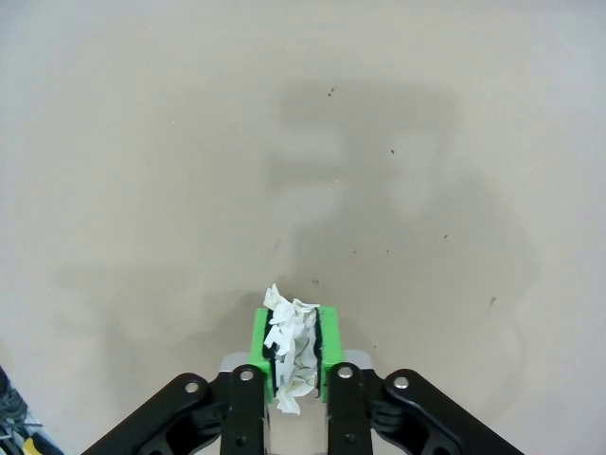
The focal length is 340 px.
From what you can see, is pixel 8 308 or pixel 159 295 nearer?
pixel 159 295

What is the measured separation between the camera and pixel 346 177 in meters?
0.149

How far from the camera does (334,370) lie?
103 millimetres

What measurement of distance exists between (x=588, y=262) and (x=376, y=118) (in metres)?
0.138

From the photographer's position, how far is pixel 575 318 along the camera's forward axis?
14.6cm

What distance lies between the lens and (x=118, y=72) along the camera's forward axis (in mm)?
150

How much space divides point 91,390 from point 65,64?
22.1 centimetres

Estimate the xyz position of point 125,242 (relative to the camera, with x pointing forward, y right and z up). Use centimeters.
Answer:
(17.0, -9.6, -0.4)

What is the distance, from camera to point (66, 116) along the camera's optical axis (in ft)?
0.523

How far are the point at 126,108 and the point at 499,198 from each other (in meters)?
0.189

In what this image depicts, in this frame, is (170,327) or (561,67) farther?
(170,327)

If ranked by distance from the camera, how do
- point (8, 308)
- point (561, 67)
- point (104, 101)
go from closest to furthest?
point (561, 67) < point (104, 101) < point (8, 308)

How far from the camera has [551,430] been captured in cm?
16.3

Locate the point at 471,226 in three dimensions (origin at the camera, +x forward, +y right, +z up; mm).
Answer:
(145, 77, 4)

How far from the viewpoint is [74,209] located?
17.1 cm

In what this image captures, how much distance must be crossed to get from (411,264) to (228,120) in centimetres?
10.7

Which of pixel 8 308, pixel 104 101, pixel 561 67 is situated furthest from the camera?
pixel 8 308

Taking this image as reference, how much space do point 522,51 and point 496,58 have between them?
0.053 ft

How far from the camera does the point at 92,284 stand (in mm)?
179

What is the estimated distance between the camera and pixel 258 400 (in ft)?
0.288

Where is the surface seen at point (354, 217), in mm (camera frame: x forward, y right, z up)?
(152, 23, 8)

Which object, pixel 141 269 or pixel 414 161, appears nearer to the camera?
pixel 414 161
